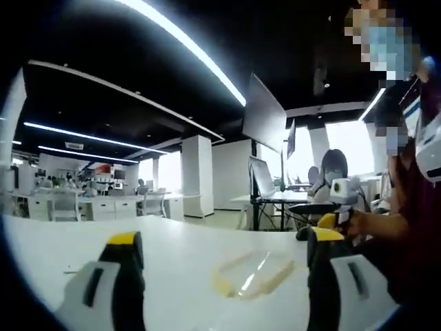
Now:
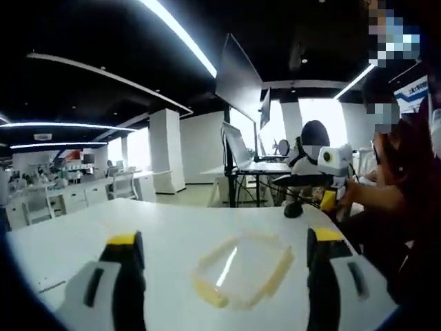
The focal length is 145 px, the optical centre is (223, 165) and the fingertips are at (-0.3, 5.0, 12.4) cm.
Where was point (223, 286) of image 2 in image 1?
[234, 283]
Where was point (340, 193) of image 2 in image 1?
[342, 217]
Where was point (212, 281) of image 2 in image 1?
[227, 279]
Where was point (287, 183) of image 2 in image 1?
[302, 210]
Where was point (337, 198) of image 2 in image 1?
[339, 221]
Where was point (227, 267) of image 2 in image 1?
[240, 272]
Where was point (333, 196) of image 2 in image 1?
[334, 219]
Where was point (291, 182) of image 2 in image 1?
[305, 210]
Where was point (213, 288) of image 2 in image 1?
[227, 284]
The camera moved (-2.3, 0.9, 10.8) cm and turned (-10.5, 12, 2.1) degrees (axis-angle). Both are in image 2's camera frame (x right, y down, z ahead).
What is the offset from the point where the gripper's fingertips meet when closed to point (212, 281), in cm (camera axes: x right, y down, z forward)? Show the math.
In image 1: (227, 279)
Lens distortion: too large to triangulate
Estimated depth: about 20.5 cm
Right of the camera: about -1.9 cm
Down from the camera: about 21.4 cm
From the fingertips = (right, down, depth) - fingertips = (-1.9, 21.4, 20.5) - (-0.3, 5.0, 12.4) = (-1.6, 16.4, 8.1) cm
Between the fingers? no
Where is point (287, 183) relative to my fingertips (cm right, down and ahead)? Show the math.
In image 1: (302, 210)
Lens distortion: too large to triangulate
Estimated depth: about 33.1 cm
Right of the camera: about 15.9 cm
Down from the camera: about 4.4 cm
From the fingertips = (right, down, depth) - fingertips = (15.9, 4.4, 33.1) - (-0.3, 5.0, 12.4) = (16.2, -0.6, 20.7) cm
Between the fingers? no
